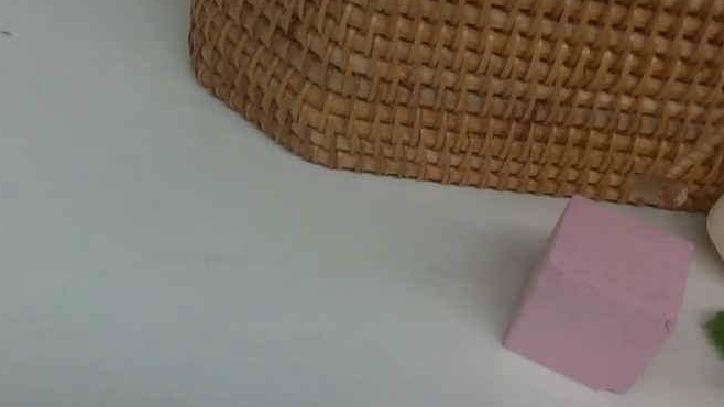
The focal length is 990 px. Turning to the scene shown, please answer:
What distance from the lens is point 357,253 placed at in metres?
0.29

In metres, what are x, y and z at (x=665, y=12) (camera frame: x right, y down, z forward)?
(0.083, -0.053, 0.295)

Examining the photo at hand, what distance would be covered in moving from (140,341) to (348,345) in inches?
2.14

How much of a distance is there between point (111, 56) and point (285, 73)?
0.07 meters

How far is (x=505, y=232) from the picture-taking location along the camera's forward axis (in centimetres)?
31.1

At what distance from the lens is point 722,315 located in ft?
0.96

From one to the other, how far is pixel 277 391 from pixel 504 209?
112 mm

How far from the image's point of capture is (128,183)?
0.937 ft

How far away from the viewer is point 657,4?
293mm

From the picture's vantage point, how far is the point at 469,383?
0.26m

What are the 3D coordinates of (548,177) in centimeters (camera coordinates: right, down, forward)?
(5.9, -0.8, 32.8)

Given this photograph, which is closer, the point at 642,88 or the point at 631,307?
the point at 631,307

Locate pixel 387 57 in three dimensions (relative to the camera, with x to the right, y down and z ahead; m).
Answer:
(0.007, -0.042, 0.295)

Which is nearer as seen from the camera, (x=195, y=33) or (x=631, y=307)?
(x=631, y=307)

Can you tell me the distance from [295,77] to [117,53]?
7.0 centimetres

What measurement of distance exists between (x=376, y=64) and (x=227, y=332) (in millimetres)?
94

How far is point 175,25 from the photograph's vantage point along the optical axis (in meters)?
0.35

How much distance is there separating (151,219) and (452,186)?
0.10m

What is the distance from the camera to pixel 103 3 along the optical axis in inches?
13.91

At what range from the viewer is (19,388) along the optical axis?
0.726 feet

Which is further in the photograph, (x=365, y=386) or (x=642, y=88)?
(x=642, y=88)
